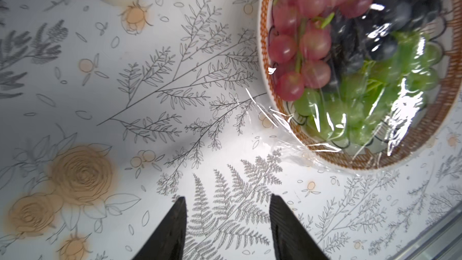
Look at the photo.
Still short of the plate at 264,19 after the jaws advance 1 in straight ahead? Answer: yes
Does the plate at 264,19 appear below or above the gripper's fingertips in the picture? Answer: above
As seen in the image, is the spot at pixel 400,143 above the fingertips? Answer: yes
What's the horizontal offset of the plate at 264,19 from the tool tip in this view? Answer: 1.0 in to the right
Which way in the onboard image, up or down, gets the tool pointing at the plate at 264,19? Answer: up
